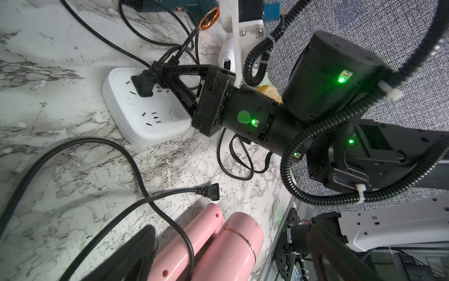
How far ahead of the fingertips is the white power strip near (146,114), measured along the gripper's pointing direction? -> 13.1 cm.
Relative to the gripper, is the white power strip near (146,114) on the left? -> Yes.
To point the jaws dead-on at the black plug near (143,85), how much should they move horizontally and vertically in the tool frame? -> Left: 11.0 cm and up: 5.9 cm.
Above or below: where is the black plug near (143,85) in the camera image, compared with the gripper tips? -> Above.
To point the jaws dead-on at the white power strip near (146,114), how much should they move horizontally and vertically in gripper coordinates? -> Left: 10.6 cm and up: 2.9 cm.
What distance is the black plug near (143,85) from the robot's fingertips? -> 19.4 cm.
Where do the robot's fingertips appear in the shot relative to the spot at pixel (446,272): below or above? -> Above.
